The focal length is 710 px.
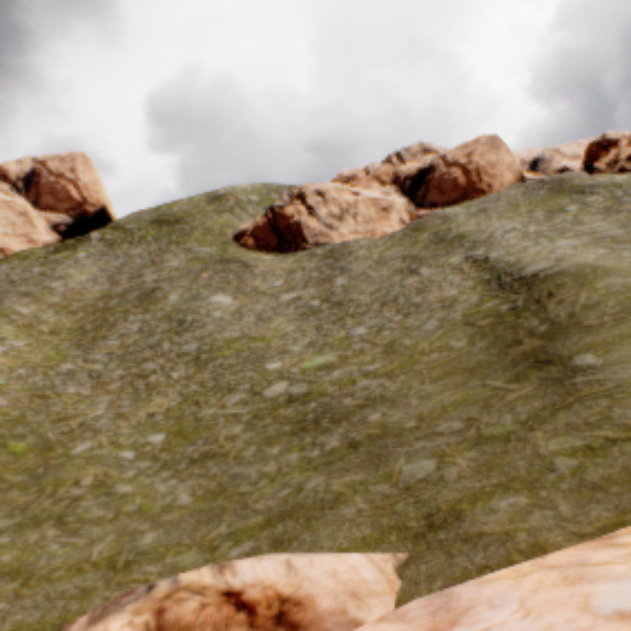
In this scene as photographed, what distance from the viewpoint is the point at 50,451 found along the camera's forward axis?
105 feet

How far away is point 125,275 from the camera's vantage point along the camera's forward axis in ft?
210

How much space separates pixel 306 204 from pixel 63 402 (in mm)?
32200

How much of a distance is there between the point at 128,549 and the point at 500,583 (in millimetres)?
19236

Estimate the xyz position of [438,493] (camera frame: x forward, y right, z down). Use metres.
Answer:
(18.07, 3.23, 4.73)

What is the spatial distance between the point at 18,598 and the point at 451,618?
64.4 feet

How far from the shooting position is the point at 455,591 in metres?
5.05

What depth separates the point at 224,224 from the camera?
248 ft

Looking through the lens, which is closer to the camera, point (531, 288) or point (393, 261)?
point (531, 288)

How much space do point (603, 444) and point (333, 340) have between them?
813 inches

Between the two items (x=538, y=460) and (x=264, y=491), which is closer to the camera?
(x=538, y=460)

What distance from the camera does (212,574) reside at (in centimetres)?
1396

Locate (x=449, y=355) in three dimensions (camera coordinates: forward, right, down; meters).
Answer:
(28.25, 5.37, 1.73)

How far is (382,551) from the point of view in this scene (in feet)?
54.4

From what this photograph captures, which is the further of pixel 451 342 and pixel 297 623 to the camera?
pixel 451 342

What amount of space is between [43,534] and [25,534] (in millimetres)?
717

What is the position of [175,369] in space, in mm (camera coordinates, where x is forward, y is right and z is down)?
(38845, -7505, 3113)

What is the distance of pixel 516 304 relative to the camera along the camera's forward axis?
29.8 metres

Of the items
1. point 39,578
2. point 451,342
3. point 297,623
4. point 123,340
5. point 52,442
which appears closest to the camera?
point 297,623

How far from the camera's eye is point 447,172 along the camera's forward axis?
203ft

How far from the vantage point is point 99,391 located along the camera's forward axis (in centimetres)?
3856

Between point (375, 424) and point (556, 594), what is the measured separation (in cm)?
2011

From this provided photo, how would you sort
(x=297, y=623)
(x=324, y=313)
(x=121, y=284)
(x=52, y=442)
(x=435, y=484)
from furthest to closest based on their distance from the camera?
(x=121, y=284) → (x=324, y=313) → (x=52, y=442) → (x=435, y=484) → (x=297, y=623)
